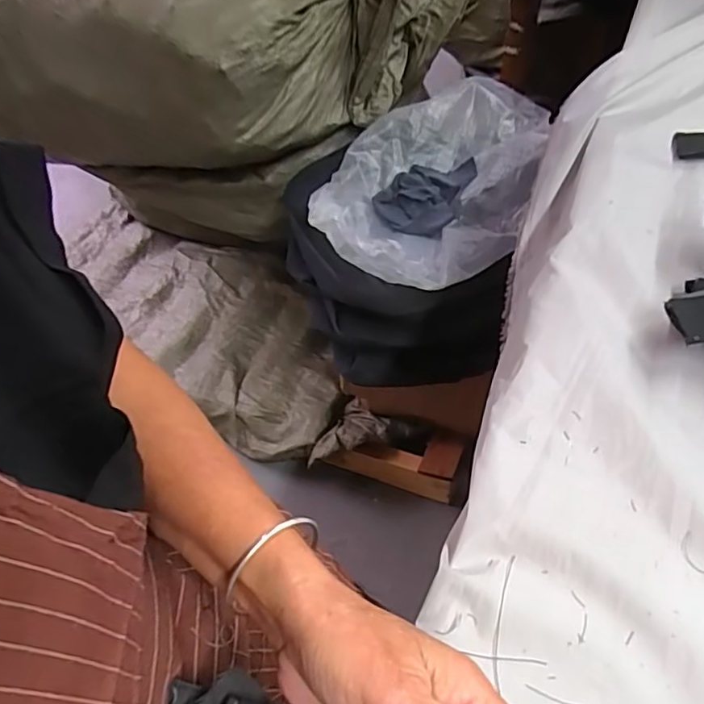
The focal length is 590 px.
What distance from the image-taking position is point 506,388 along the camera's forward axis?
41.7 cm

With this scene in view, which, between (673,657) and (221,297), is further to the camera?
(221,297)

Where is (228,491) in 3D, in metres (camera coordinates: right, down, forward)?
(-0.059, 0.070, 0.292)

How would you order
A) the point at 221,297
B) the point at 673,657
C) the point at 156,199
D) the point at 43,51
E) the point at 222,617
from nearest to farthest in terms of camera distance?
the point at 673,657 < the point at 222,617 < the point at 43,51 < the point at 156,199 < the point at 221,297

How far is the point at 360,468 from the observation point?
117.8 cm

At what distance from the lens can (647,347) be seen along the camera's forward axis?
0.419 meters

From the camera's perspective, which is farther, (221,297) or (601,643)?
(221,297)

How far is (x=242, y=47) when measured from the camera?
93.8 cm

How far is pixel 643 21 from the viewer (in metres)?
0.736

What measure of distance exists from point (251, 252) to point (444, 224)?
2.398 ft

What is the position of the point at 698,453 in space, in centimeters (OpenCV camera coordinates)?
(22.5, 6.6, 35.3)

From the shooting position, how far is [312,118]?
110.6 centimetres

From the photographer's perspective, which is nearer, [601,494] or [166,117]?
[601,494]

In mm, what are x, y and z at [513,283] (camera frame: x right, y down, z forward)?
(165, -66, 588)

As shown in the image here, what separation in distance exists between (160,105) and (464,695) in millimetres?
1004

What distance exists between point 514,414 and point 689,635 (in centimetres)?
16.8

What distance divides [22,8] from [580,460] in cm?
106.5

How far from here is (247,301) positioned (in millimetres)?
1450

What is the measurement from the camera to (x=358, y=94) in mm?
1097

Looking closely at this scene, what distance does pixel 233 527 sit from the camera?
277mm

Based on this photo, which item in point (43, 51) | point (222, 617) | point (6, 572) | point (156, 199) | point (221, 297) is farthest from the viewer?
point (221, 297)

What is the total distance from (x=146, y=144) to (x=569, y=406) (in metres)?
0.967

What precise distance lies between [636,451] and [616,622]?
11.5 centimetres
